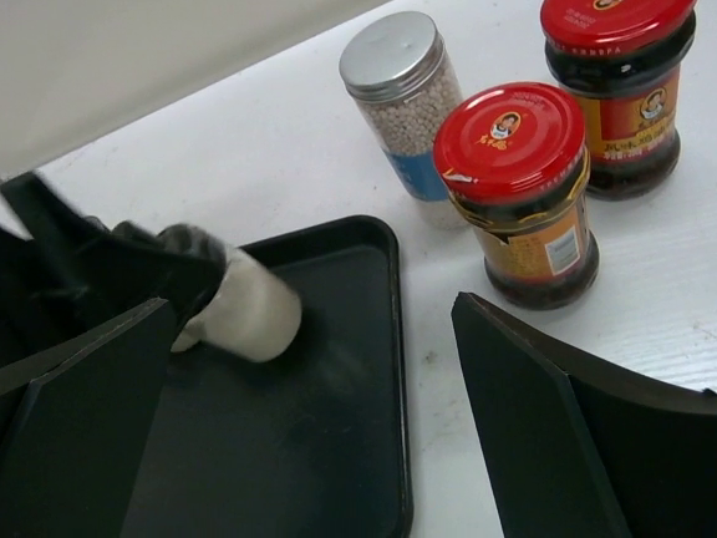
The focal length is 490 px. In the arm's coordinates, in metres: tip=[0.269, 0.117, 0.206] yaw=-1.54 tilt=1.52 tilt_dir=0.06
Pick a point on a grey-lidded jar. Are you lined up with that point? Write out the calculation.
Grey-lidded jar: at (396, 71)
Going straight down, the gripper lands at: (475, 447)
Offset right in the image ≈ 0.028 m, ignoring height (the point only appears left of the landing spot because of the viewpoint)
Offset up in the image ≈ 0.148 m
Image right, in the arm's axes = (cos(yaw), sin(yaw)) = (cos(-1.54), sin(-1.54)) = (0.031, -1.000)
Image up, in the arm's axes = (-sin(yaw), cos(yaw)) = (1.000, 0.031)
Move = offset right * image right + offset up * image up = 0.028 * (0.031, -1.000) + 0.148 * (1.000, 0.031) = (0.149, -0.023) m
New position = tip + move = (0.269, 0.117) + (0.149, -0.023) = (0.418, 0.094) m
Distance to move = sqrt(0.149^2 + (-0.023)^2) = 0.151 m
Lined up (within 0.02 m)? 0.151 >= 0.02, so no
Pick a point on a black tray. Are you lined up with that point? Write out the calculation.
Black tray: at (283, 447)
Going straight down, the gripper lands at: (475, 447)
Offset right in the image ≈ -0.130 m
Offset up in the image ≈ 0.016 m
Image right, in the arm's axes = (cos(yaw), sin(yaw)) = (cos(-1.54), sin(-1.54)) = (0.031, -1.000)
Image up, in the arm's axes = (-sin(yaw), cos(yaw)) = (1.000, 0.031)
Move = offset right * image right + offset up * image up = -0.130 * (0.031, -1.000) + 0.016 * (1.000, 0.031) = (0.012, 0.130) m
New position = tip + move = (0.269, 0.117) + (0.012, 0.130) = (0.281, 0.247) m
Distance to move = sqrt(0.012^2 + 0.130^2) = 0.131 m
Lined up (within 0.02 m)? 0.131 >= 0.02, so no
